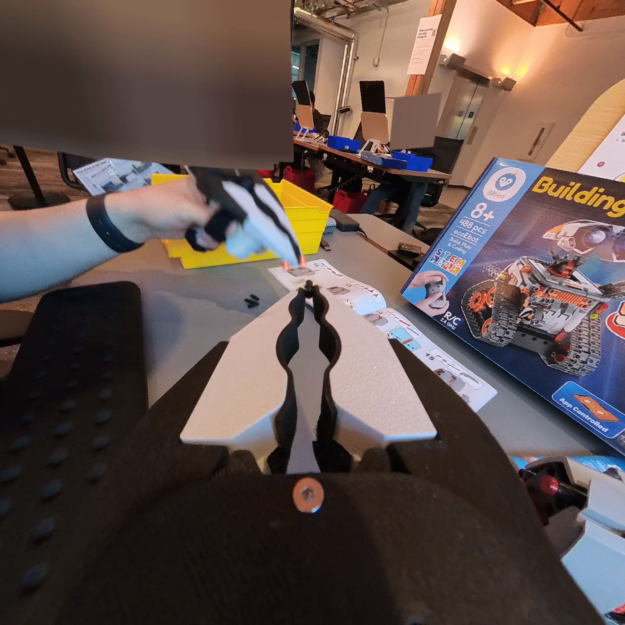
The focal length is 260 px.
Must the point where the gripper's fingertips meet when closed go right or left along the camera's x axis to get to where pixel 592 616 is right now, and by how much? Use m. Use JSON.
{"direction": "right", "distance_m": 0.044}

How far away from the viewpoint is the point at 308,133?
3.74 metres

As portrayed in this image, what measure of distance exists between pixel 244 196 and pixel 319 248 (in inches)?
13.66

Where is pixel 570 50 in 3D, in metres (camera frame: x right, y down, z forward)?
(4.860, -4.940, 4.940)

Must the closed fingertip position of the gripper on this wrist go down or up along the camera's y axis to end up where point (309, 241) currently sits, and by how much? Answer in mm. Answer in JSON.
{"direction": "up", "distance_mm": 131}

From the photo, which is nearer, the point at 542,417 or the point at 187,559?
the point at 187,559

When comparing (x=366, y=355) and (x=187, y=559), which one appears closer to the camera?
(x=187, y=559)

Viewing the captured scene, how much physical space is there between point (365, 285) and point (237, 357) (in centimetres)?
38.9

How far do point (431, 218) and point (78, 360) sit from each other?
4.44m

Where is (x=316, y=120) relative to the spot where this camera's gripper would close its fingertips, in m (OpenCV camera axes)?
(0.061, -2.805, 3.691)

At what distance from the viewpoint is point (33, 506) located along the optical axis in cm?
15.7

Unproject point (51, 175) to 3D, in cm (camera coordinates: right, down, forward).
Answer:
(-285.8, -149.8, 287.6)

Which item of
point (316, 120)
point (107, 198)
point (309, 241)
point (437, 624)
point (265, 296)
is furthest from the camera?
point (316, 120)

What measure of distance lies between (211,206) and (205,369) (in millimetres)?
244

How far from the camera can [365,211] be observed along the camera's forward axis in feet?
8.37

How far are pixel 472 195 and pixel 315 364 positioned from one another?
0.32 m

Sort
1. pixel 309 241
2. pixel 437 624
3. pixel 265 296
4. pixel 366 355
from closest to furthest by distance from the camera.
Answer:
1. pixel 437 624
2. pixel 366 355
3. pixel 265 296
4. pixel 309 241

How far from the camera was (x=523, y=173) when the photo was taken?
0.33 metres

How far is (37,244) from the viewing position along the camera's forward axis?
283 millimetres

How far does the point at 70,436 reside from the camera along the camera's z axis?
0.627 ft

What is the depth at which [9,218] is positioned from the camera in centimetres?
28.2

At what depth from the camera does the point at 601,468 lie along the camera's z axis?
0.815ft

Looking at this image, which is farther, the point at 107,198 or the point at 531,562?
the point at 107,198

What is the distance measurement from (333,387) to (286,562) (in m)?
0.04

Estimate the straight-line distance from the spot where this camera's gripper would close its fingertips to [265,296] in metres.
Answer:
0.27

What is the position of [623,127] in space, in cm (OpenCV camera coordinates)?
(38.4, -22.8, 32.3)

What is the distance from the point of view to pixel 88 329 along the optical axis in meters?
0.28
